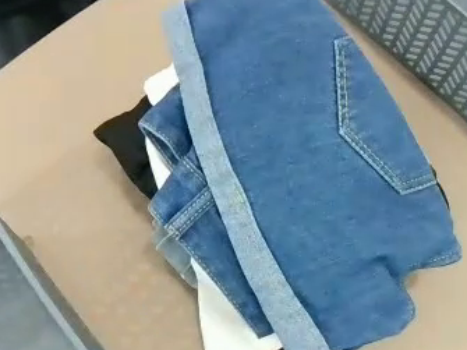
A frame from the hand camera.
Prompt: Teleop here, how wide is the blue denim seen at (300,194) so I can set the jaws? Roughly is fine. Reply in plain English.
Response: Looks like 22 centimeters.

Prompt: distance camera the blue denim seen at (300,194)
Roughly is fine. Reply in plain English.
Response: That's 34 centimeters.

